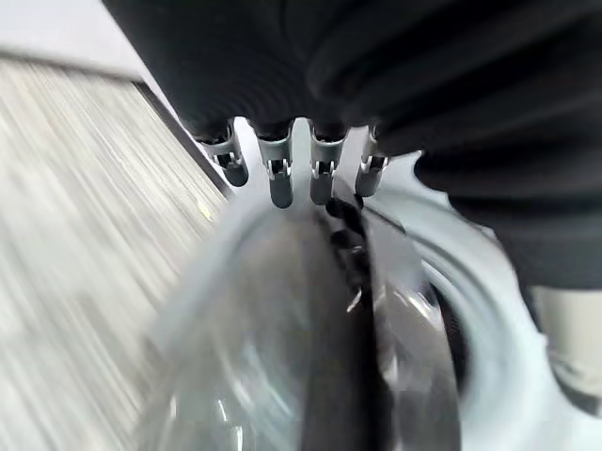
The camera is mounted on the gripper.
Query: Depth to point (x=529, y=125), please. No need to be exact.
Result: 7 centimetres
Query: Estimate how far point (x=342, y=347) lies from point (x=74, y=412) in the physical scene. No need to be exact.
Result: 58 centimetres
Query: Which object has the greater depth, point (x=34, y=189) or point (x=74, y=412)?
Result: Point (x=34, y=189)
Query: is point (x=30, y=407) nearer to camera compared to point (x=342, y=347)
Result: No
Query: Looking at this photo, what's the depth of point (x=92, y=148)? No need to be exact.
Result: 82 centimetres
